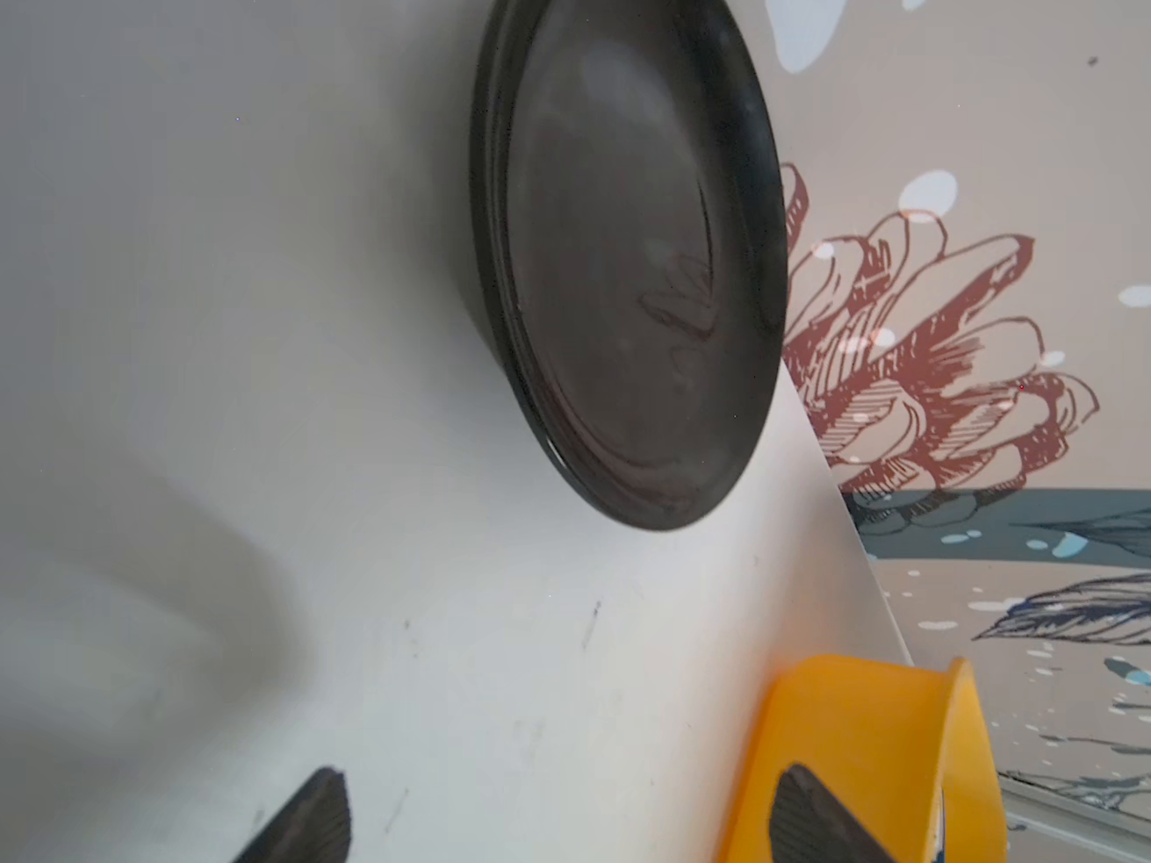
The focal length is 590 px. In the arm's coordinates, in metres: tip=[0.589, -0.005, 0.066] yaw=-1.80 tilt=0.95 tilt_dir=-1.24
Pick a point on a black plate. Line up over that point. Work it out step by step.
Black plate: at (628, 243)
Where the gripper would land: (387, 718)
Offset right in the picture ≈ 0.075 m
Offset up in the picture ≈ 0.107 m
Picture right, in the arm's axes = (cos(yaw), sin(yaw)) = (cos(-1.80), sin(-1.80)) = (-0.227, -0.974)
Picture up, in the arm's axes = (-sin(yaw), cos(yaw)) = (0.974, -0.227)
Move = offset right * picture right + offset up * picture up = 0.075 * (-0.227, -0.974) + 0.107 * (0.974, -0.227) = (0.087, -0.097) m
New position = tip + move = (0.589, -0.005) + (0.087, -0.097) = (0.676, -0.102) m
Distance to move = sqrt(0.087^2 + (-0.097)^2) = 0.130 m
Lined up already (within 0.02 m)? 0.130 >= 0.02, so no
